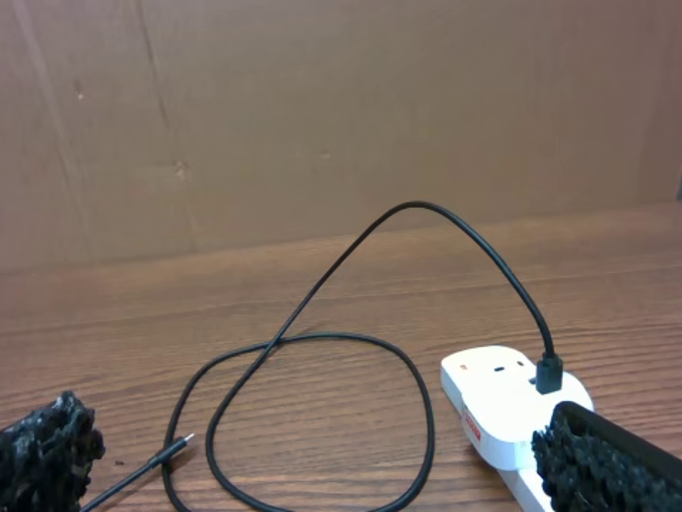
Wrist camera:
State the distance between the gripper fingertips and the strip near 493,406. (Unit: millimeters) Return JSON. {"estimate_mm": 200}
